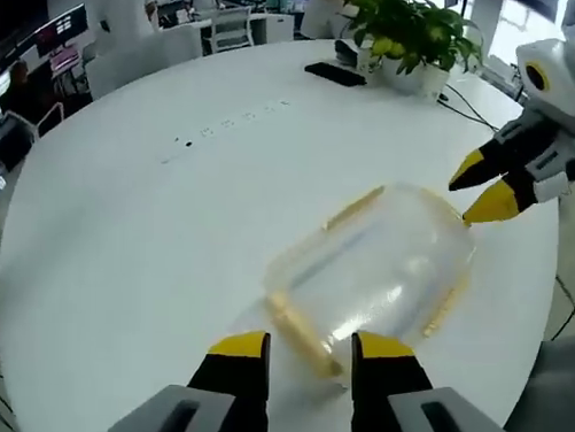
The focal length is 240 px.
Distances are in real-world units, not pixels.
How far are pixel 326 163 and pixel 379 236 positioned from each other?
0.13 meters

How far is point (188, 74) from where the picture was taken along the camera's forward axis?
1.977 ft

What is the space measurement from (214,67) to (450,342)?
2.766ft

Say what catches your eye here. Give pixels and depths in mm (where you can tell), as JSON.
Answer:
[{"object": "round white counter", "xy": [121, 234], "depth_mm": 252}, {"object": "potted plant", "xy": [411, 32], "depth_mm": 397}, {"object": "clear plastic container", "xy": [371, 268]}, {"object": "yellow latch", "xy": [302, 333]}]

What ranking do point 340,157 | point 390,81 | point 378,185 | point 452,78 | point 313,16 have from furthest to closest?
point 313,16
point 452,78
point 390,81
point 340,157
point 378,185

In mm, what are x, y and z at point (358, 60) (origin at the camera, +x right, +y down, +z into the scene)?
(199, -467, 595)

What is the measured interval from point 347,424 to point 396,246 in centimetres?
19.3

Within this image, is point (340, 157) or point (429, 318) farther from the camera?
point (340, 157)

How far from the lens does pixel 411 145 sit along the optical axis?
14.96 inches

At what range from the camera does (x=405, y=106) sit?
48.9 centimetres

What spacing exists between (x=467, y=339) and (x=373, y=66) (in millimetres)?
700

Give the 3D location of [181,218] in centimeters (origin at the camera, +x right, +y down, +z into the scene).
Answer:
(-12.5, 0.3, 26.8)

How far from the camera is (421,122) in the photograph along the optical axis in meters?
0.44

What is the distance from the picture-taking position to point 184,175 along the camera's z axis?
0.32m

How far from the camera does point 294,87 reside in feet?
1.66

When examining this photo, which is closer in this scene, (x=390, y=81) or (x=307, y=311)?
(x=307, y=311)

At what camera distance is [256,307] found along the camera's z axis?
0.685 ft

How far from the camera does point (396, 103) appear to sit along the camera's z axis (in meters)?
0.49
